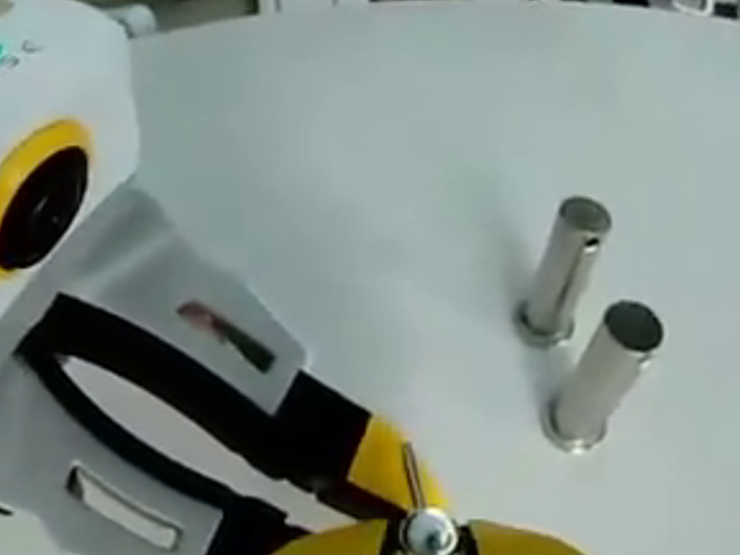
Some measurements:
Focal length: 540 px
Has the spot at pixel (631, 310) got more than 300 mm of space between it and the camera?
No.
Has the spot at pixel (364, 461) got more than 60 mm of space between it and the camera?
Yes.
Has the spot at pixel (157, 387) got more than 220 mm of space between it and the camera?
No.
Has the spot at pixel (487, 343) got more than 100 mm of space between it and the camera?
Yes.
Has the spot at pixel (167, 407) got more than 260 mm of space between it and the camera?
No.
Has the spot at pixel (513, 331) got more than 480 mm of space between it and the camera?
No.
